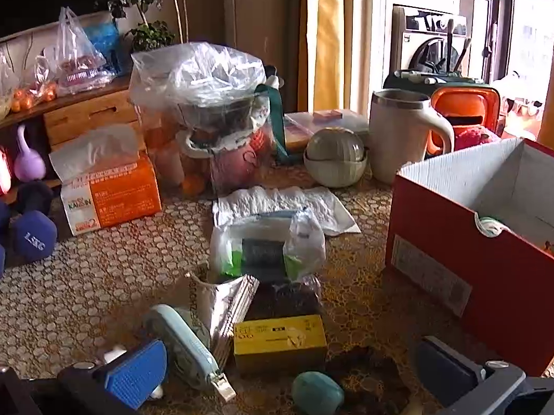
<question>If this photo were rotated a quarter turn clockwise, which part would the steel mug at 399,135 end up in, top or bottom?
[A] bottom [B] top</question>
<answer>[A]</answer>
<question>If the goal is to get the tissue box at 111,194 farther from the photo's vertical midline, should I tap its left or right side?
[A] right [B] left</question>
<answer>[A]</answer>
